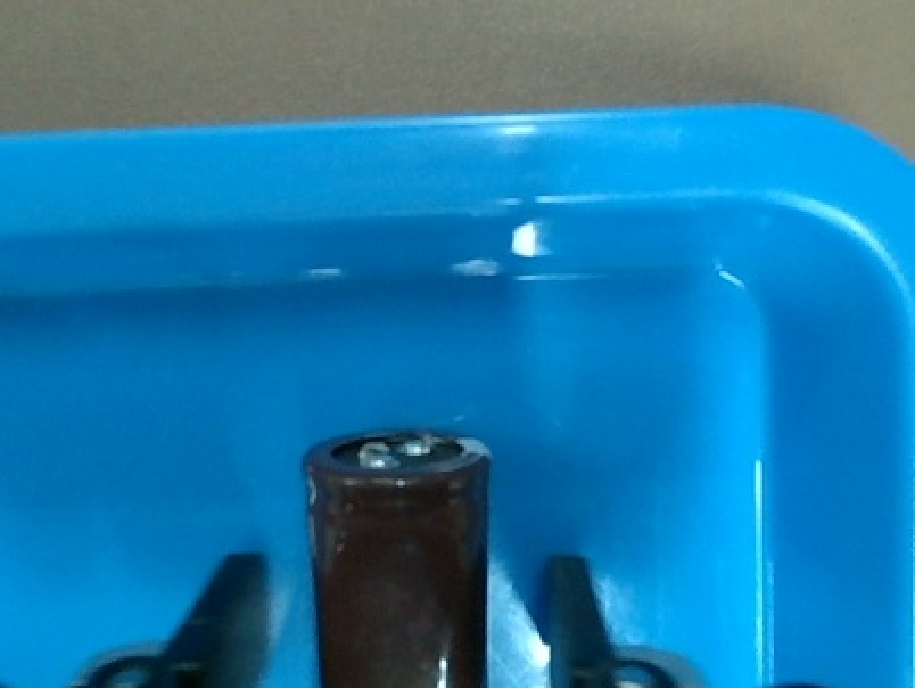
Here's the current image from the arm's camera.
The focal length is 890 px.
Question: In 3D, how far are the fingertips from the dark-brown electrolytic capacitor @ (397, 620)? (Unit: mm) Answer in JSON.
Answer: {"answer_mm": 40}

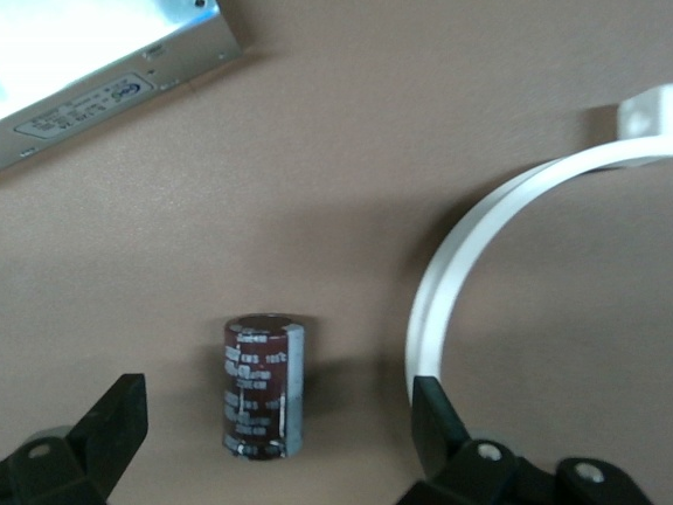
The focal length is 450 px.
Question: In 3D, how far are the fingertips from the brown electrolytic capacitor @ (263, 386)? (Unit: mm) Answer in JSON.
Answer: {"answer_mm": 12}

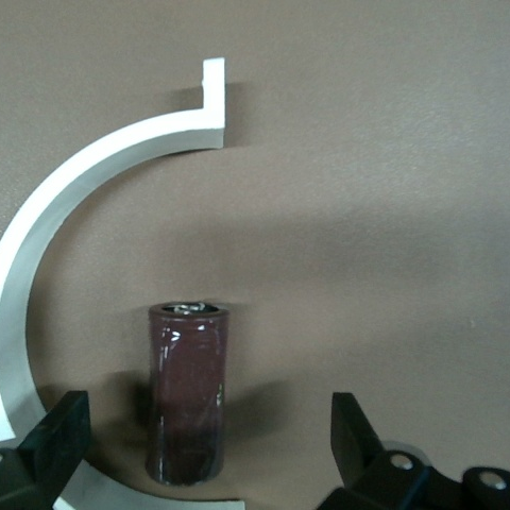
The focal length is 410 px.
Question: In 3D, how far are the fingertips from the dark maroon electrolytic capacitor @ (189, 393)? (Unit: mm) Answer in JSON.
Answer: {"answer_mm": 27}

